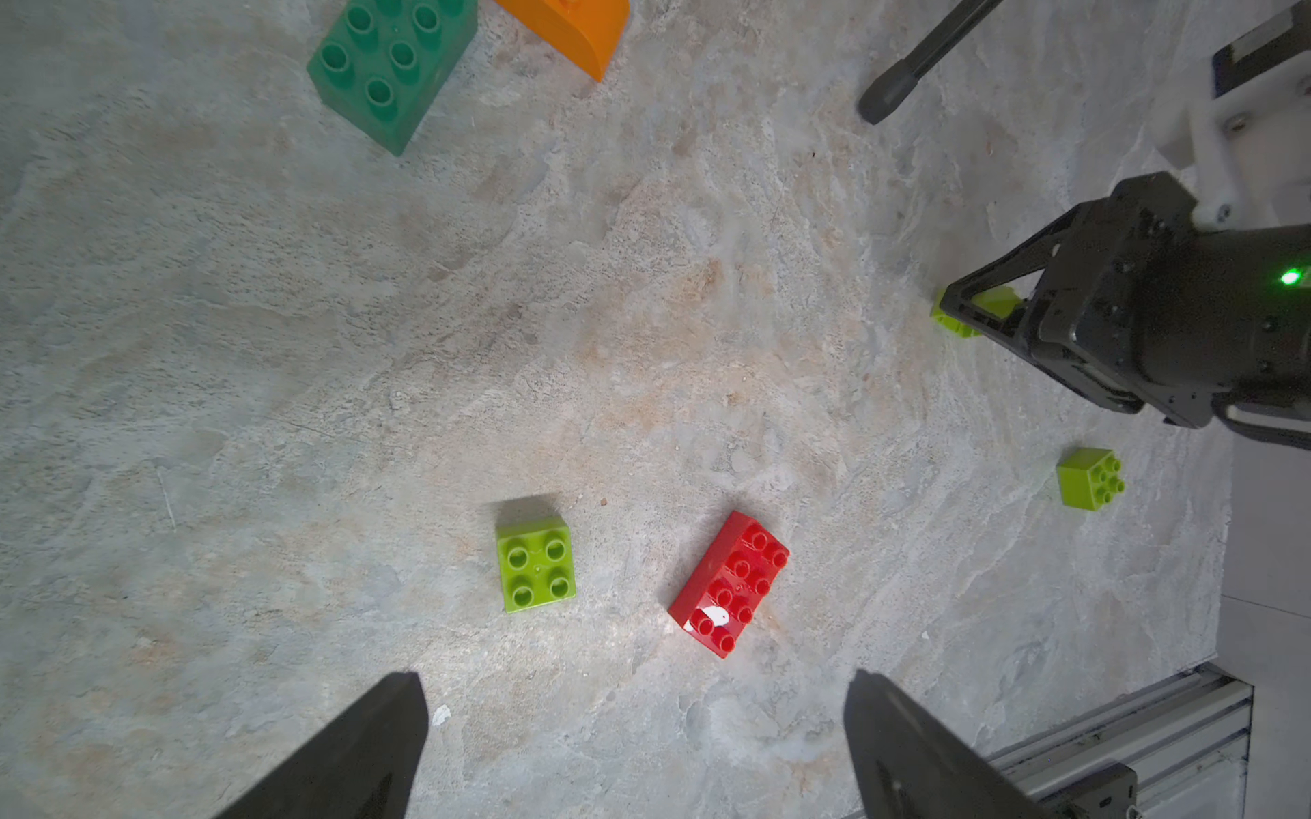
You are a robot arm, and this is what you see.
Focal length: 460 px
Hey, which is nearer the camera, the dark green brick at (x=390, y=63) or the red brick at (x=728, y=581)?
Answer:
dark green brick
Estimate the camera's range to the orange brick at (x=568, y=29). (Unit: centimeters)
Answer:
18.9
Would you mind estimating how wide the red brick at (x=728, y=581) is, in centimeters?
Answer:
3.6
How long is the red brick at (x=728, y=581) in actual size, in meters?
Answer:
0.060
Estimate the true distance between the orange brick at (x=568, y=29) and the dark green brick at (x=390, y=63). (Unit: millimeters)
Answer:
72
